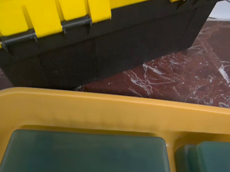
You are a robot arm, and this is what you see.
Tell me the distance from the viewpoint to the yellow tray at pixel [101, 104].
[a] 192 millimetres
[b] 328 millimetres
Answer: a
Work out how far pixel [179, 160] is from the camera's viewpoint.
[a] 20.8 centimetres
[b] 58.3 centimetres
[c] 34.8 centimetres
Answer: a
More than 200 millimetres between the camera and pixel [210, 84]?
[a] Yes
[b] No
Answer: a
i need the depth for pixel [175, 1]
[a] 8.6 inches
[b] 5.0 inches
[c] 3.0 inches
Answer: a
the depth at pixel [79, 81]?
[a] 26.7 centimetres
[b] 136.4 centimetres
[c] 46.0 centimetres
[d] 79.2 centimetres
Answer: a
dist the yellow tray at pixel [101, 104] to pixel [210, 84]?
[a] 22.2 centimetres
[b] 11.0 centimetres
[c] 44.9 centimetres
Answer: a
